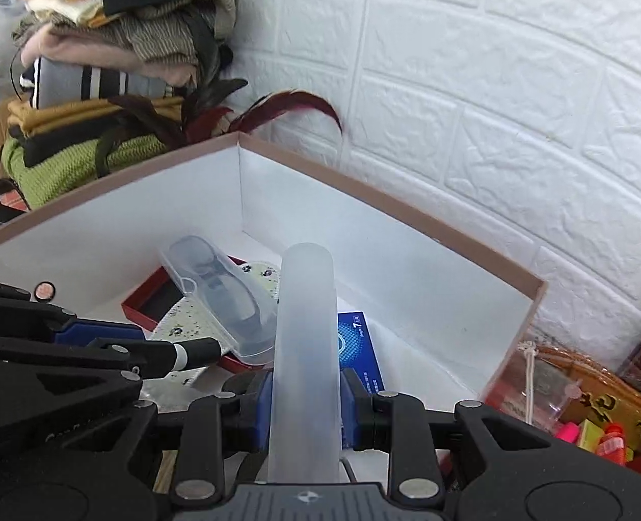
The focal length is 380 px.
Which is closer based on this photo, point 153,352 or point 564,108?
point 153,352

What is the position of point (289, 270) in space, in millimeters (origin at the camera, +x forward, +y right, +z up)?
(177, -15, -5)

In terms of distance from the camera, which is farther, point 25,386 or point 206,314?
point 206,314

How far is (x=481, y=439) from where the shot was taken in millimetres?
69

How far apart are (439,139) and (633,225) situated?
0.168 metres

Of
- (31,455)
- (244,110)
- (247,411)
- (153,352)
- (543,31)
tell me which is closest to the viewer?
(31,455)

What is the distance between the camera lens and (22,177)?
31.2 centimetres

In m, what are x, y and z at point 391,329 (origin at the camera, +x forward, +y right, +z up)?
(0.309, 0.059, -0.056)

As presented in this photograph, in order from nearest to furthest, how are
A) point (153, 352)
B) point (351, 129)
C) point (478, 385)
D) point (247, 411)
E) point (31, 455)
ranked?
point (31, 455) → point (247, 411) → point (153, 352) → point (478, 385) → point (351, 129)

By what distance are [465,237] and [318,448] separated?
0.546 feet

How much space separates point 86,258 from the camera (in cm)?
28.5

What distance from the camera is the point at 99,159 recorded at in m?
0.284

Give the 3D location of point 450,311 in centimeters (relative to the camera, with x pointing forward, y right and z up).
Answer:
(25.9, 9.3, -3.5)

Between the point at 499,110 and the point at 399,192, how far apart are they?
0.123m

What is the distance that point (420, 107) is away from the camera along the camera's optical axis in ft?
0.956

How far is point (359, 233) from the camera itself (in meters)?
0.293

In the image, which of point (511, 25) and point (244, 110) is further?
point (244, 110)

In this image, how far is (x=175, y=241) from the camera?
328mm

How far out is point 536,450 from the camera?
0.059 m

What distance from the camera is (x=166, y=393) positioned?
237 mm

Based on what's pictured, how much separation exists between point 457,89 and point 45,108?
39.9 centimetres

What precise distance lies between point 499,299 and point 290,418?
0.537ft

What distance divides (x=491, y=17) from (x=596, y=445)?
333 millimetres
